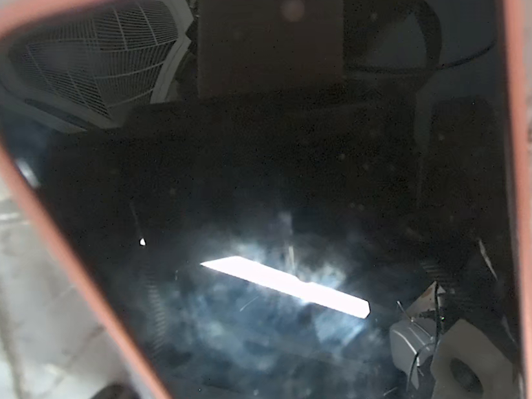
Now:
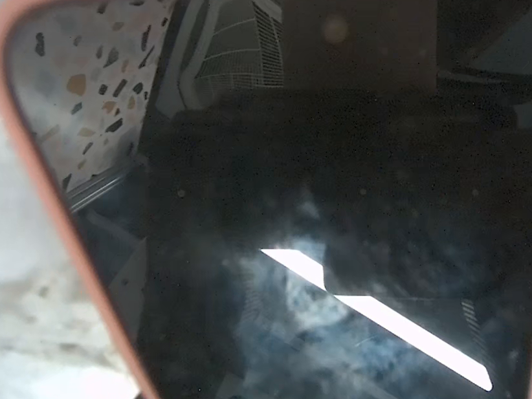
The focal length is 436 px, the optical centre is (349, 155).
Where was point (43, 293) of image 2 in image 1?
out of view
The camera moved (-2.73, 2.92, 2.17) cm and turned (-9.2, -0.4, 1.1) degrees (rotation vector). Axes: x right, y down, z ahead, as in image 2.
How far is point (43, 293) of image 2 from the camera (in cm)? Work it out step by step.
Match in image 1: out of view, so can't triangulate
Depth by eye: about 8.8 cm
